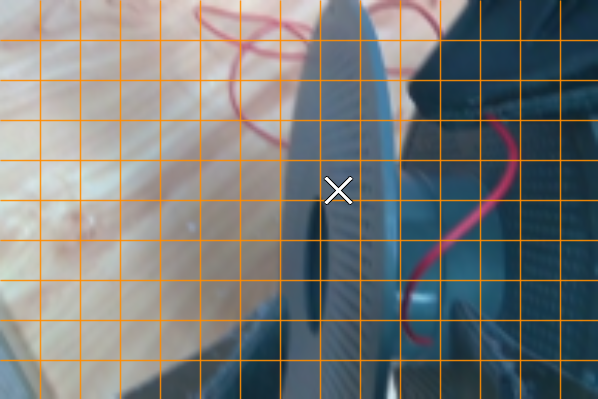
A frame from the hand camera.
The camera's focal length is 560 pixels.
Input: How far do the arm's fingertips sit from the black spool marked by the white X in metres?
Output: roughly 0.040 m
